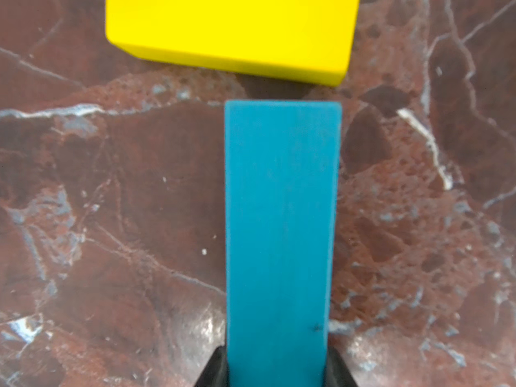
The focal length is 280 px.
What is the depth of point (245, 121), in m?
0.069
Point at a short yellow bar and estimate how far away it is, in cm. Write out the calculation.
Pixel: (233, 12)
Opposite edges: (105, 16), (356, 20)
Apparent size = √((356 - 105)² + (20 - 16)²) = 251 px
Real size ≈ 6.1 cm
Distance from the camera = focal length · real size / apparent size = 280 · 6.1 / 251 = 6.8 cm
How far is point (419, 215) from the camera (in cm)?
8.5
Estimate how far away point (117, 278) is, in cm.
9.7
